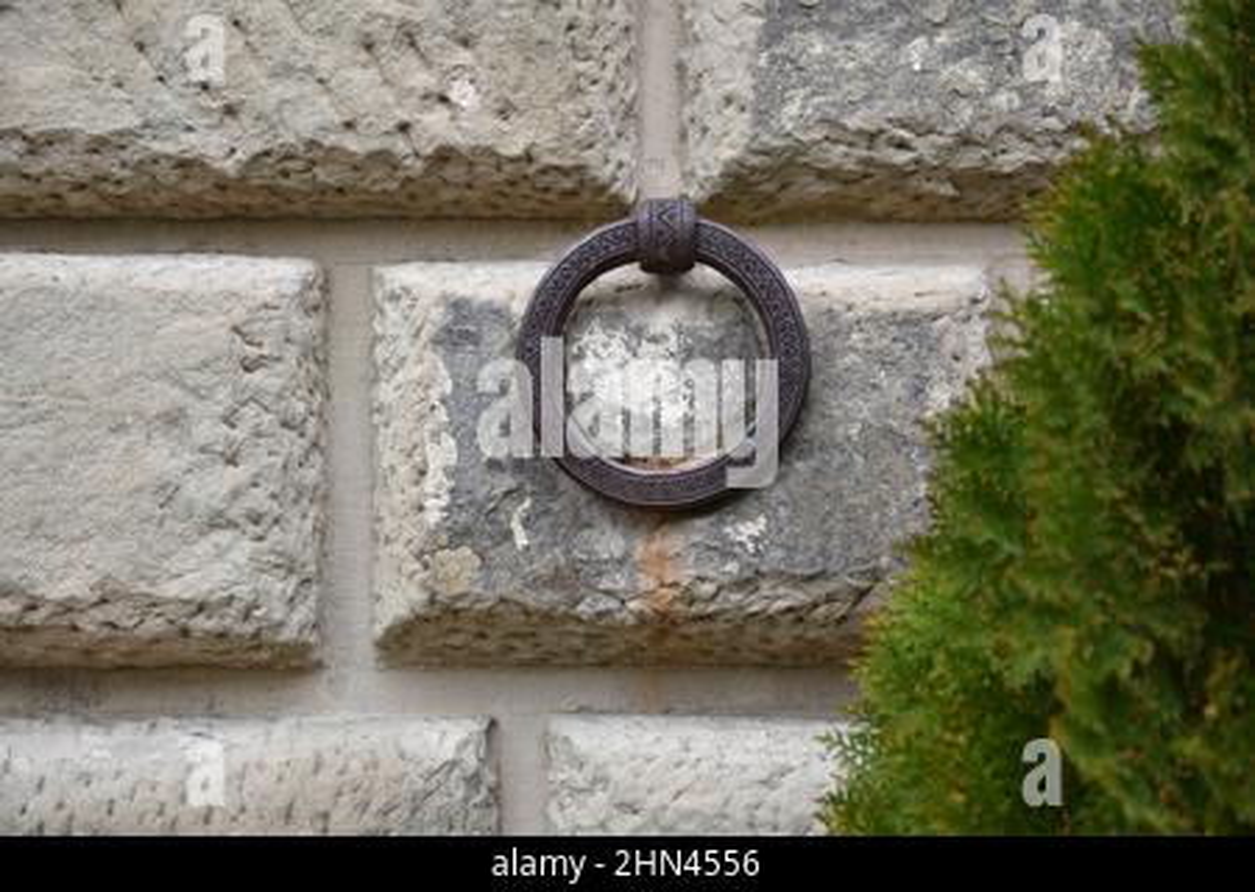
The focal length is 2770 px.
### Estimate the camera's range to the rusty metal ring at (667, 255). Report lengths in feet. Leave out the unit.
6

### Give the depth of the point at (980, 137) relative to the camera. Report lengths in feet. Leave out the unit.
6

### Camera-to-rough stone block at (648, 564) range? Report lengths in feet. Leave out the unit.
6

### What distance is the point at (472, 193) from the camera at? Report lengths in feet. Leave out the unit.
6

